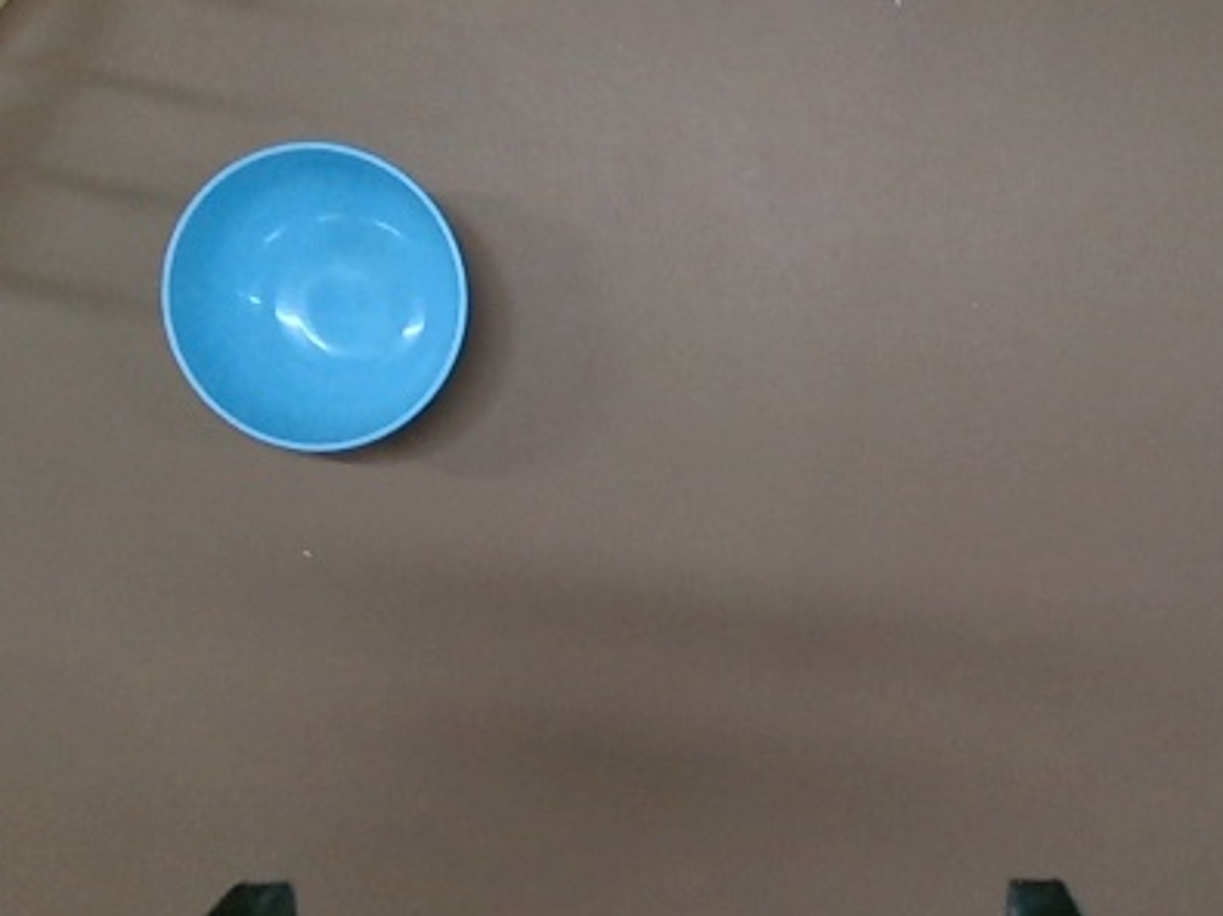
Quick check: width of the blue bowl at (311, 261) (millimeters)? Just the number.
133
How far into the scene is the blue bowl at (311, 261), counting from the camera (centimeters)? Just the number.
55.3
